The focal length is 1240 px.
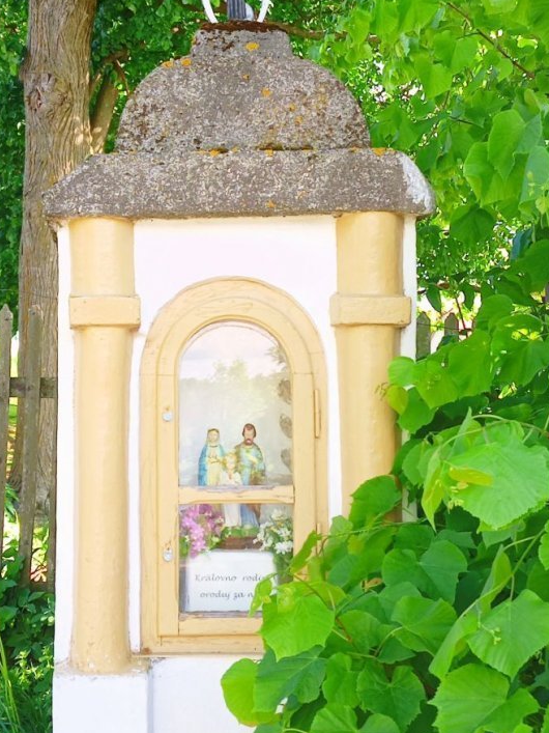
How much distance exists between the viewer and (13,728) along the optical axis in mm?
4919

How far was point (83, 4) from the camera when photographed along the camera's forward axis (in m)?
9.06

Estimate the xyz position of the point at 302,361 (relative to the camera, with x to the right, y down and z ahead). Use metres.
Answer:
(0.08, -0.02, 3.63)

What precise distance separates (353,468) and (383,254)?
24.3 inches

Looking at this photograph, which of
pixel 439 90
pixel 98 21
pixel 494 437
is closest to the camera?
pixel 494 437

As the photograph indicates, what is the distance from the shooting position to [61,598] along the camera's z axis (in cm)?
367

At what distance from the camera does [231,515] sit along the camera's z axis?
367 cm

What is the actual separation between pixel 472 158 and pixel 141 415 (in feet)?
5.00

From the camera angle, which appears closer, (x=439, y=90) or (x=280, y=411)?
(x=439, y=90)

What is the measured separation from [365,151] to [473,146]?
112cm

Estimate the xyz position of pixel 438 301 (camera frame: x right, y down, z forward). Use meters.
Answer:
(0.89, -0.36, 6.81)

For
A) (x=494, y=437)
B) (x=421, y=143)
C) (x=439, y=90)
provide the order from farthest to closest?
1. (x=421, y=143)
2. (x=439, y=90)
3. (x=494, y=437)

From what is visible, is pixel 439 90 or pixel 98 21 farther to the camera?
pixel 98 21

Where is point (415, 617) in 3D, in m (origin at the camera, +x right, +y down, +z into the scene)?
(0.25, 0.45, 2.29)

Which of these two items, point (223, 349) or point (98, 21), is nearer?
point (223, 349)

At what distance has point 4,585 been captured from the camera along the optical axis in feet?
20.9

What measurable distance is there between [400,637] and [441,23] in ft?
4.67

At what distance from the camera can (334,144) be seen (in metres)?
3.66

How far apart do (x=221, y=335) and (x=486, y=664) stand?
1798 millimetres

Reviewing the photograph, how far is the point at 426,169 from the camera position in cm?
348

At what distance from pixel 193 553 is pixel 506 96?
160 centimetres

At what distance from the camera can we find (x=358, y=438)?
3588mm

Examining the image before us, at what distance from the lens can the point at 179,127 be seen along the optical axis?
11.9 feet
